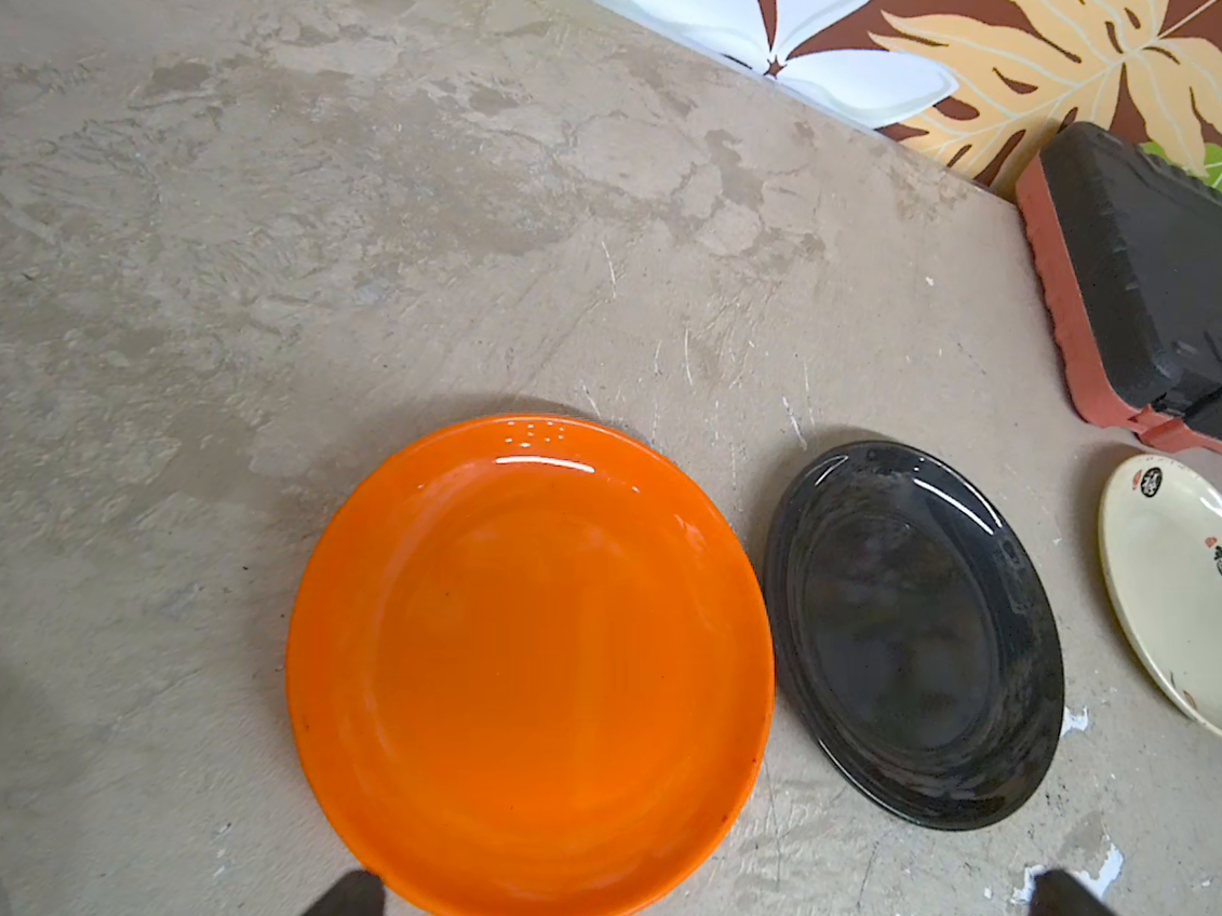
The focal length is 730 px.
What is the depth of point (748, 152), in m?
0.390
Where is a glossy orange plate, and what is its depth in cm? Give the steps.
Location: (528, 640)
Edge pixels: (286, 675), (773, 675)
Apparent size = 773 − 286 = 487 px
Physical size ≈ 14.8 cm
Depth = focal length × physical size / apparent size = 730 × 14.8 / 487 = 22.2 cm
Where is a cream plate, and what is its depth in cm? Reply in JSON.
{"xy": [1205, 617], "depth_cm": 41.4}
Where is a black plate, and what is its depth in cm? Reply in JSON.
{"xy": [902, 590], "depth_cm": 30.4}
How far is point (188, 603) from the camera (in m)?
0.202
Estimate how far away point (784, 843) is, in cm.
25.3
